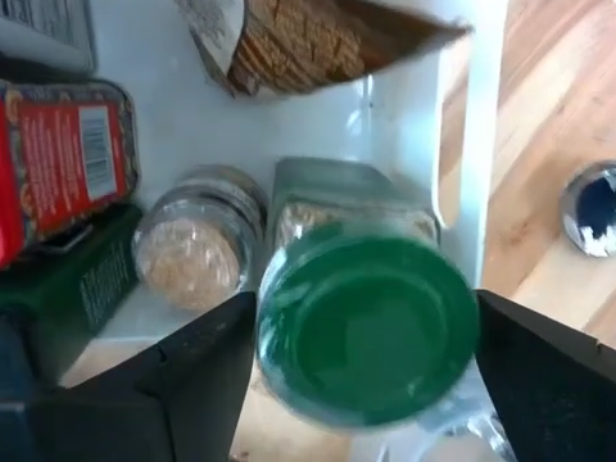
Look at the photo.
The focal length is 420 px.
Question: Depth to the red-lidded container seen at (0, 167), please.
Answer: ~9.8 centimetres.

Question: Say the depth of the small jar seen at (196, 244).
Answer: ~12.5 centimetres.

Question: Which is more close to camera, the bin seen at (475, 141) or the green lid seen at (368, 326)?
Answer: The green lid.

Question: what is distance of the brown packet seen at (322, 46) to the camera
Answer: ~8.3 centimetres.

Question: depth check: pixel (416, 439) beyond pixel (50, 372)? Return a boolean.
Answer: True

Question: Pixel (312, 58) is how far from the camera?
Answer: ~8.7 centimetres.

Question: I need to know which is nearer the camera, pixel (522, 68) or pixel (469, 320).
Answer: Pixel (469, 320).

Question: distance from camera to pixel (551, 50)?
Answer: ~16.9 centimetres.

